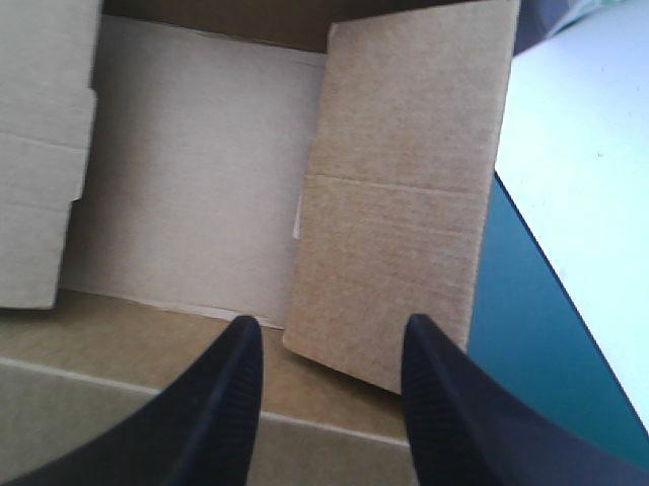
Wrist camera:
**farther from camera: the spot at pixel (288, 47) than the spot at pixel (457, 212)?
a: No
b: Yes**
b

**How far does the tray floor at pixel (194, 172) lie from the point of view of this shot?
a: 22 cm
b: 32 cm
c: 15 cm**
b

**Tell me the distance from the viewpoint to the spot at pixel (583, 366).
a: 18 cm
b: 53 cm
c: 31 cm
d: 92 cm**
c

